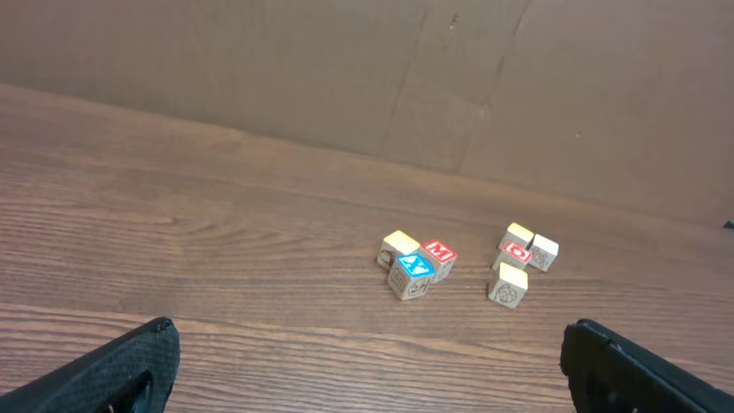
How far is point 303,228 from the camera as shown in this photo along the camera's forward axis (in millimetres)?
406

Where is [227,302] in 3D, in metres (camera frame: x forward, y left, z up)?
(0.297, 0.113, -0.076)

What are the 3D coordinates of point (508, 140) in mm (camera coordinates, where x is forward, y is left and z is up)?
(650, -244, 117)

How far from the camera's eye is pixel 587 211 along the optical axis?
680mm

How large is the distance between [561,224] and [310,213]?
0.417m

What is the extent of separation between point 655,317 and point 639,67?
1.349ft

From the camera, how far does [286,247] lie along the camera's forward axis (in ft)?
1.226

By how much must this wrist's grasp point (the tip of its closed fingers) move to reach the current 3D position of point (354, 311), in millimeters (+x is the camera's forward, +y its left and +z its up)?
(229, 11, -57)

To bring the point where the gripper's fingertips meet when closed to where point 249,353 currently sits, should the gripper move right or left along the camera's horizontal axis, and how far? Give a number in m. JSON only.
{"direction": "left", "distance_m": 0.084}

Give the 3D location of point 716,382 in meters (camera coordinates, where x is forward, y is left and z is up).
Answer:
(0.371, -0.348, -0.176)

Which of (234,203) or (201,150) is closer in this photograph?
(234,203)

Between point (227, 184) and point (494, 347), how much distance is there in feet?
1.106

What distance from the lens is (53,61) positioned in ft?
1.717

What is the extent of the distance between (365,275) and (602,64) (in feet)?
1.763

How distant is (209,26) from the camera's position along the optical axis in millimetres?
516

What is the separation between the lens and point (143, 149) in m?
0.455

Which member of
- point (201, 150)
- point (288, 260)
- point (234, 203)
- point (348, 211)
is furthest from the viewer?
point (201, 150)

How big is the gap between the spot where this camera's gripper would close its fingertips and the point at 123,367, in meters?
0.052

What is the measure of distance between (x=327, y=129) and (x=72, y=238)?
0.380m

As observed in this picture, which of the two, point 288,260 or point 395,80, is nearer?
point 288,260

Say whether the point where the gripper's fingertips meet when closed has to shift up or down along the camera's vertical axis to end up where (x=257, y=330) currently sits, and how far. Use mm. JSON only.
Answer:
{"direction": "down", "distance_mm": 60}

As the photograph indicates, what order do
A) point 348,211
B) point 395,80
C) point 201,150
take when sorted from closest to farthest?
point 348,211
point 201,150
point 395,80

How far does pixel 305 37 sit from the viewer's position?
533mm

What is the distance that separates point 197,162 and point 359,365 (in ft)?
1.072

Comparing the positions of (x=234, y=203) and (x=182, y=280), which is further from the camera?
(x=234, y=203)

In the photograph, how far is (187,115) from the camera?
0.575 metres

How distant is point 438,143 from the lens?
0.639 metres
